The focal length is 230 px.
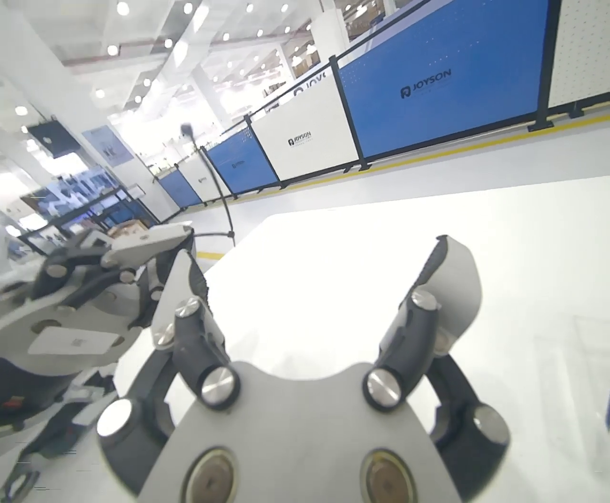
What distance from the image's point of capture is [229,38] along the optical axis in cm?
503.1

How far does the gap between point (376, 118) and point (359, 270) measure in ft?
7.606

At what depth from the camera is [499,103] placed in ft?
5.639

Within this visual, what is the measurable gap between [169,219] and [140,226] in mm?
3760

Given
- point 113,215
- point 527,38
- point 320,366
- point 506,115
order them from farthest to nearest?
point 113,215
point 506,115
point 527,38
point 320,366

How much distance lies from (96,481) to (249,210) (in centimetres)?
258.0

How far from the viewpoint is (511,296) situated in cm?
24.1

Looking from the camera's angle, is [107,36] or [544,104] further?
[107,36]

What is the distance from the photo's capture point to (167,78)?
4.848 metres

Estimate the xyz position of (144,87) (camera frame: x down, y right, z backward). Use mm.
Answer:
(-3628, -3839, -4930)

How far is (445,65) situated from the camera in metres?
1.725

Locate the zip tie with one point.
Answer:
(220,195)

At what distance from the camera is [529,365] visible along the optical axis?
19.3 centimetres

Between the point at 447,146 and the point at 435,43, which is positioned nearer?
the point at 435,43

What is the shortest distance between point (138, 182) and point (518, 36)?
5683 millimetres

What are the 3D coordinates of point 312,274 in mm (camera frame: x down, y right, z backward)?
(62, 10, -421)

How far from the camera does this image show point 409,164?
209.4cm

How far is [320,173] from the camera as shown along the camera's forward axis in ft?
9.498
